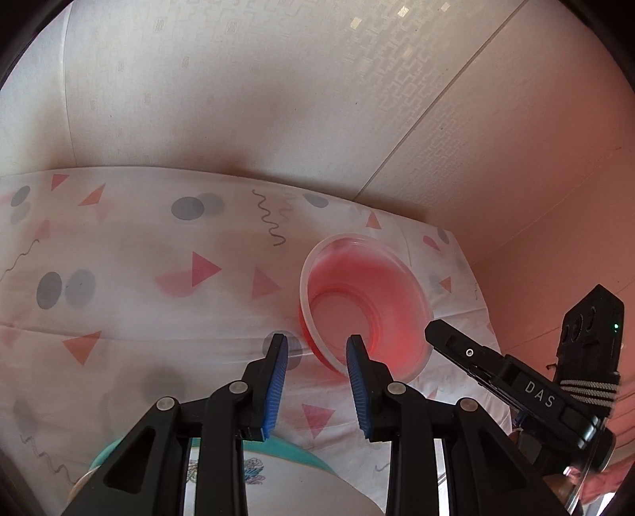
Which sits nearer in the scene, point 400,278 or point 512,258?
point 400,278

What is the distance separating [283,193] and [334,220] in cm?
6.3

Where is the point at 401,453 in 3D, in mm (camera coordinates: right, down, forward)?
(22, 45, 47)

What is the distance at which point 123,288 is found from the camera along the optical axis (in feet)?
0.439

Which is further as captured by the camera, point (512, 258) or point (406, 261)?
point (512, 258)

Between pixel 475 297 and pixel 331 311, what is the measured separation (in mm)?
266

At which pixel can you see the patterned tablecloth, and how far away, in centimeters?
[139, 278], 14.3 centimeters

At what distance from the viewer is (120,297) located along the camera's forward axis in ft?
0.428

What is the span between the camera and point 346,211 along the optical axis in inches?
10.84

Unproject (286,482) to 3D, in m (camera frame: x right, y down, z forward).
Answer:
(-0.015, 0.106, 0.091)

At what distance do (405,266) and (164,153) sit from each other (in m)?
0.262

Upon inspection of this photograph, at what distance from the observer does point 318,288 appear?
0.647ft

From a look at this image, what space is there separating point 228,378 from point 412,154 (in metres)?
0.330

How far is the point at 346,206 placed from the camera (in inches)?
11.03

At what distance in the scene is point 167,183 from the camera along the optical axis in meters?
0.189

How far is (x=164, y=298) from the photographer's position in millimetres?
147

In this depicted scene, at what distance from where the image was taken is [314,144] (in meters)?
0.244
